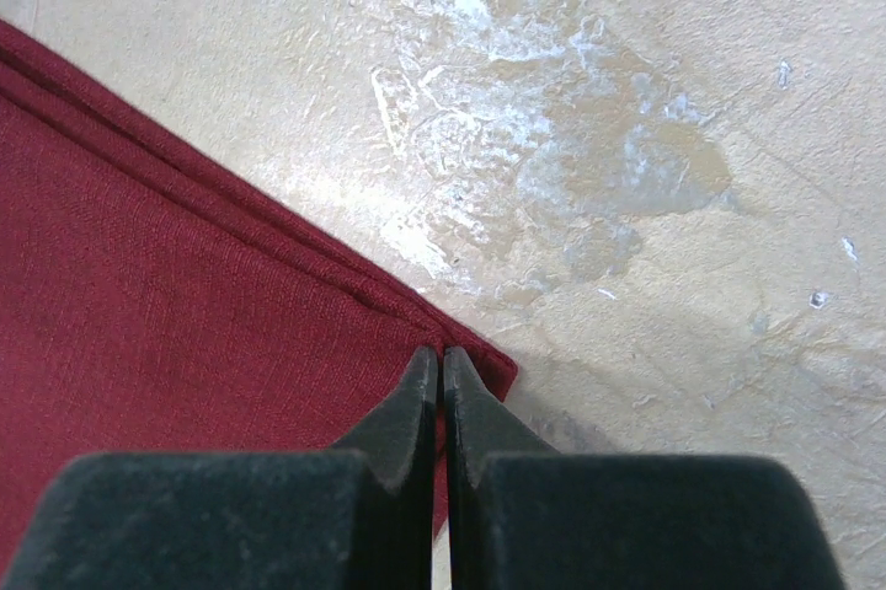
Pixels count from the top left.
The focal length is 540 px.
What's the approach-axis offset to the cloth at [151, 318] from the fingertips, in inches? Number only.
1.0
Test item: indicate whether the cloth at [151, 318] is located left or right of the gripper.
left
